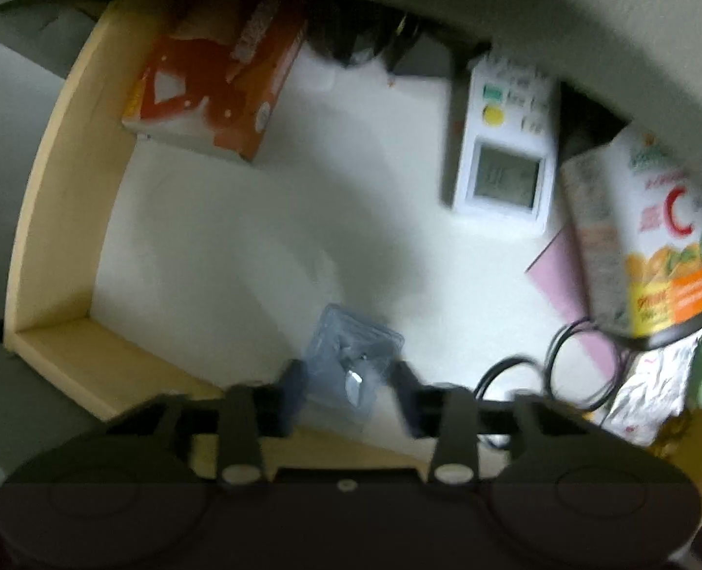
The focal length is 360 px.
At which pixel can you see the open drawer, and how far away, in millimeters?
(58,218), 122 millimeters

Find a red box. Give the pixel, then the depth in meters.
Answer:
[219, 78], 0.133 meters

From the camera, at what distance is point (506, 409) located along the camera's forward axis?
0.080 meters

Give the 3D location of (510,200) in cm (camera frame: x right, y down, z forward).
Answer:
(7.1, -3.7, 14.7)

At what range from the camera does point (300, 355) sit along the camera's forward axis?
0.169m

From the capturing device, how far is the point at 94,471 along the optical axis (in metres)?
0.046

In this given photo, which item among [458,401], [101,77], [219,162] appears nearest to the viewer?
[458,401]

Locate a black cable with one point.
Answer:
[579, 370]

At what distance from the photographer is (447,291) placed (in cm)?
16.3

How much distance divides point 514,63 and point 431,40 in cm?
4.8

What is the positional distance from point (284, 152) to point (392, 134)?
0.050 m

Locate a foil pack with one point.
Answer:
[651, 388]

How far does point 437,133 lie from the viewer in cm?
15.1

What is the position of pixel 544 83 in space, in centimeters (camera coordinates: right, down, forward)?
(9.3, -9.6, 13.5)

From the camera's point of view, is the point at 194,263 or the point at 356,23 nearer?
the point at 356,23

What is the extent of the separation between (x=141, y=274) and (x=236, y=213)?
6.4 cm

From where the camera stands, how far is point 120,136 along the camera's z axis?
143mm

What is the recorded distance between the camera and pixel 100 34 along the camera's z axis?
0.311ft

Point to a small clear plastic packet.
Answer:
(350, 355)

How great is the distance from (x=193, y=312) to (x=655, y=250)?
0.696 ft

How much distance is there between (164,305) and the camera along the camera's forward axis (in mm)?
170

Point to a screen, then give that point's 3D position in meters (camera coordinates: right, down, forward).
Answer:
(507, 178), at (0.069, -0.047, 0.145)

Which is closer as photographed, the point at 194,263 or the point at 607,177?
the point at 607,177
